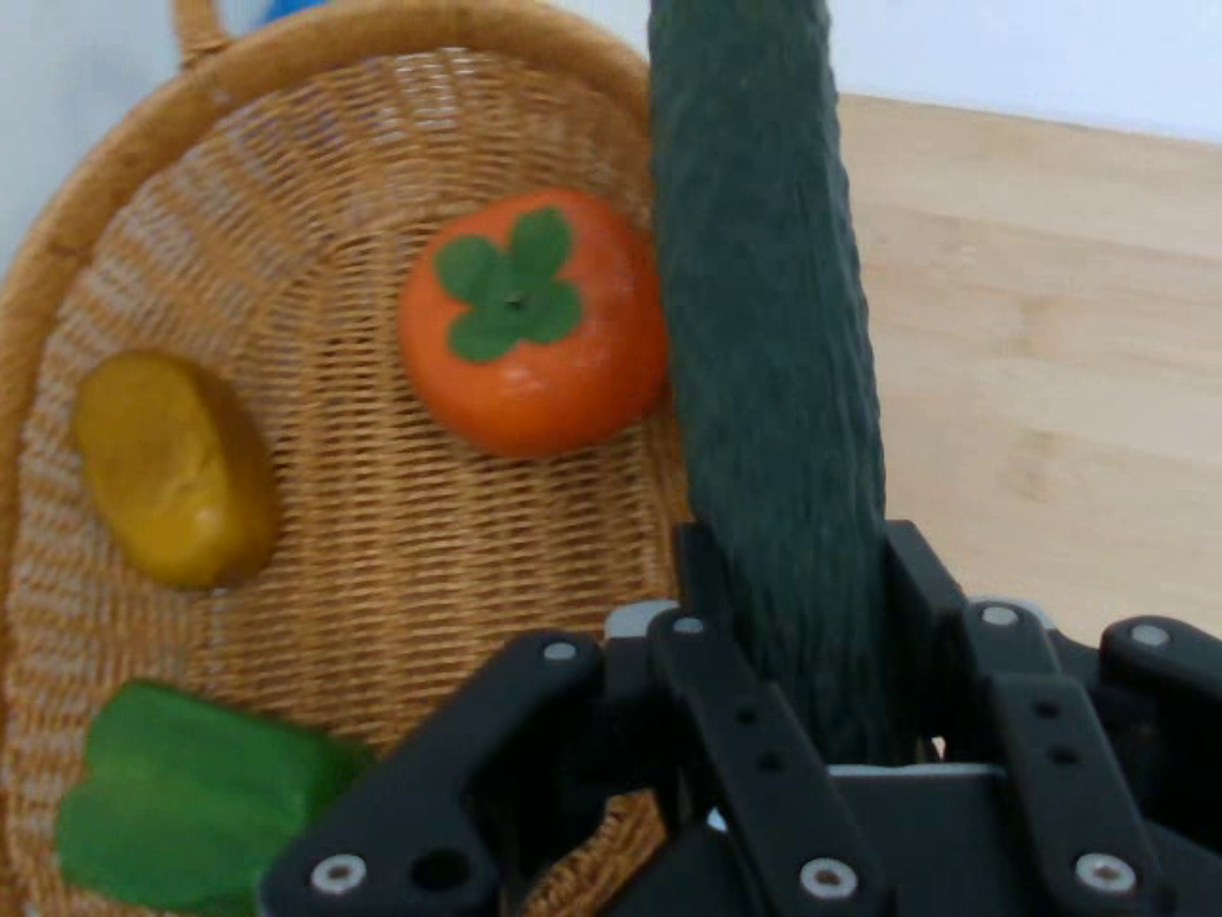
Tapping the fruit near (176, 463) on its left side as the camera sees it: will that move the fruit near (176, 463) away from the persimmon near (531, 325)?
No.
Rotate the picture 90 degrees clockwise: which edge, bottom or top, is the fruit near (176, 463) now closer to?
Top.
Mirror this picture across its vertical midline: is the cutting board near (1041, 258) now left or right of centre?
Left.
